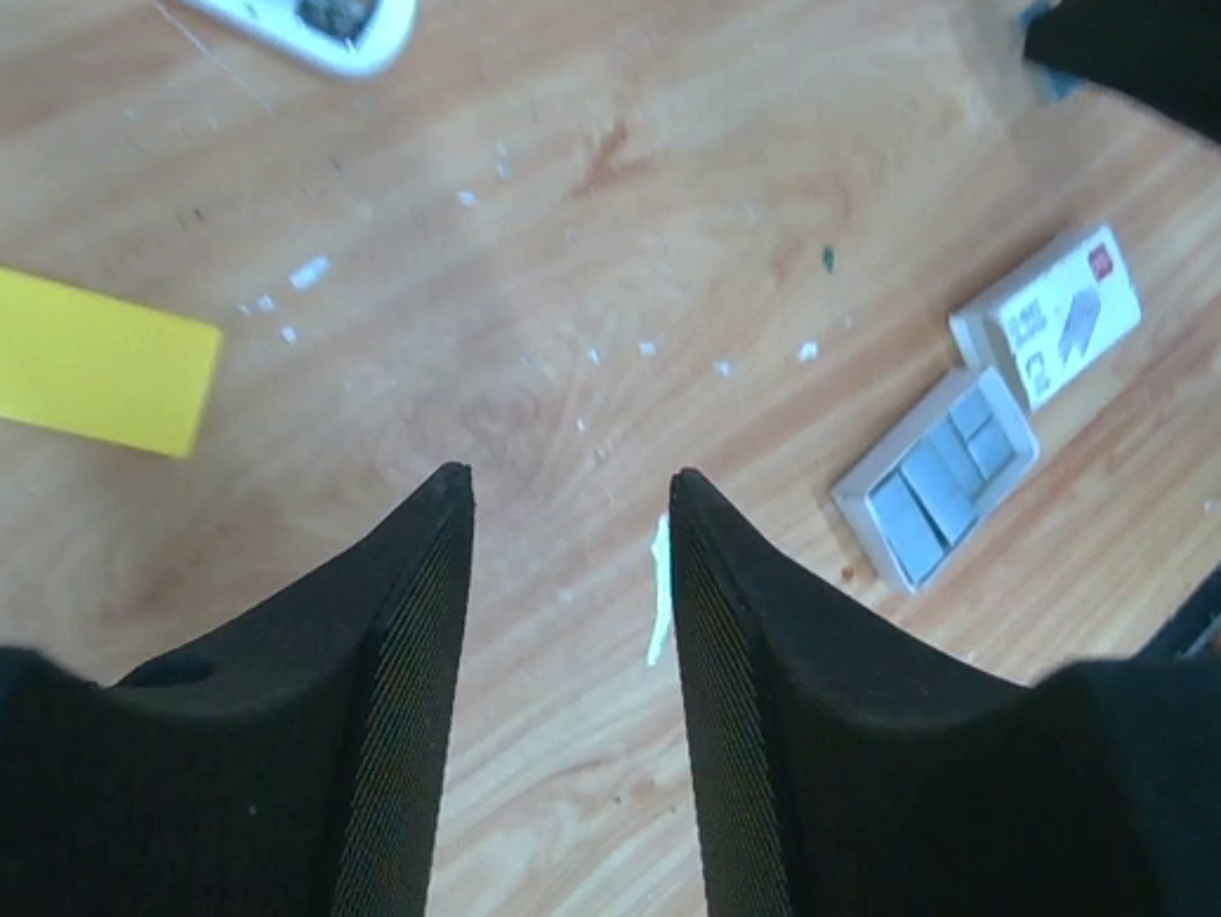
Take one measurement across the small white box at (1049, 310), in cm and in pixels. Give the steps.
Real span ≈ 3.3 cm
Edges: (1019, 268), (1088, 364)
Span in the image = √((1088 − 1019)² + (364 − 268)²) = 118 px
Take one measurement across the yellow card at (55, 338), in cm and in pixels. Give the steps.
Real span ≈ 2.4 cm
Edges: (32, 423), (70, 287)
Span in the image = √((70 − 32)² + (423 − 287)²) = 141 px
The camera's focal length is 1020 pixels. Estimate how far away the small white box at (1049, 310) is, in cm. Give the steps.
Distance = focal length × real span / span in the image = 1020 × 3.3 / 118 = 28.5 cm
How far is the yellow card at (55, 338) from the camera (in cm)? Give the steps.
Distance = focal length × real span / span in the image = 1020 × 2.4 / 141 = 17.4 cm
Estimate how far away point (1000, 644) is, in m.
0.28
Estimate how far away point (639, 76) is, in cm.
24.4
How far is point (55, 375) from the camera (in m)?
0.18
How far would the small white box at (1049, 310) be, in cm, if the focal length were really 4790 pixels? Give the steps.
Distance = focal length × real span / span in the image = 4790 × 3.3 / 118 = 134.0 cm
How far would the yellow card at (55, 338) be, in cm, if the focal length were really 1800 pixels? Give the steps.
Distance = focal length × real span / span in the image = 1800 × 2.4 / 141 = 30.6 cm
